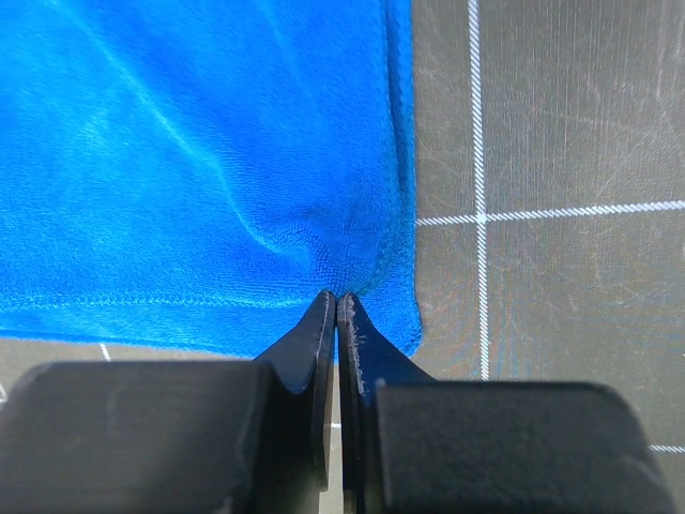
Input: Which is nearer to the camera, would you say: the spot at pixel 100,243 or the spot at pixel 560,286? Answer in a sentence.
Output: That would be the spot at pixel 560,286.
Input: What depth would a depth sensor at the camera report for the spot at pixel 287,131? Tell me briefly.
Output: Estimated at 16 centimeters.
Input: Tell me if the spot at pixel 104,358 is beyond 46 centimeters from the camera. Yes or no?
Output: no
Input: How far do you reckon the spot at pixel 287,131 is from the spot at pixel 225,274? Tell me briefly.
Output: About 7 centimeters.
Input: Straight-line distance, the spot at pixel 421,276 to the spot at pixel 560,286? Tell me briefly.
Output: About 5 centimeters.
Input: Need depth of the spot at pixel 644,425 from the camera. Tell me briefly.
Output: Roughly 18 centimeters from the viewpoint.
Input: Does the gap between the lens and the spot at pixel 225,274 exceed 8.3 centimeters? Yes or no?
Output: yes
